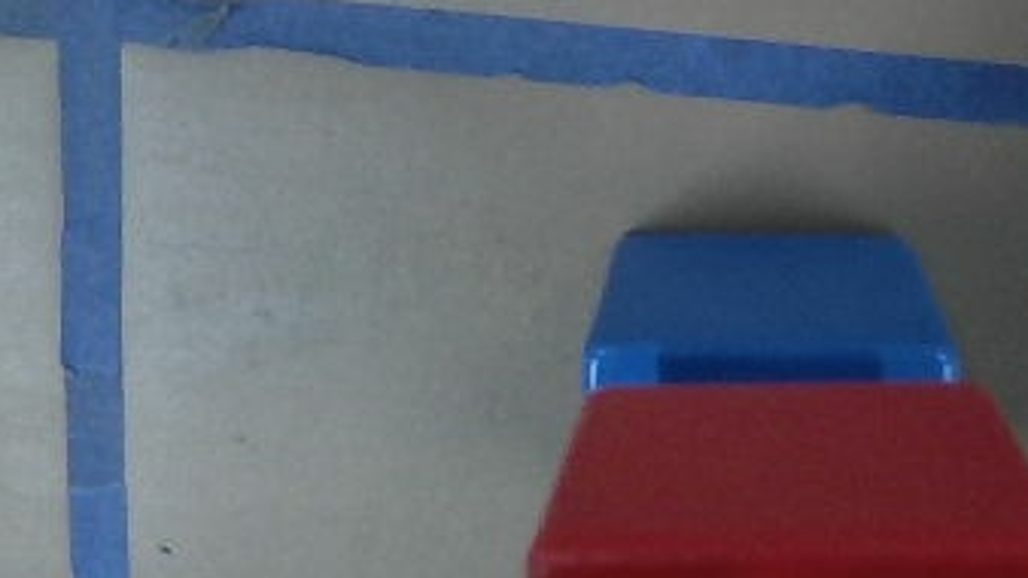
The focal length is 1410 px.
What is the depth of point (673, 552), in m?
0.129
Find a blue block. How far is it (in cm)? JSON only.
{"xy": [701, 308], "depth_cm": 19.7}
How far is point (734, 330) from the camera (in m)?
0.189
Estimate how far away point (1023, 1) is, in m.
0.217
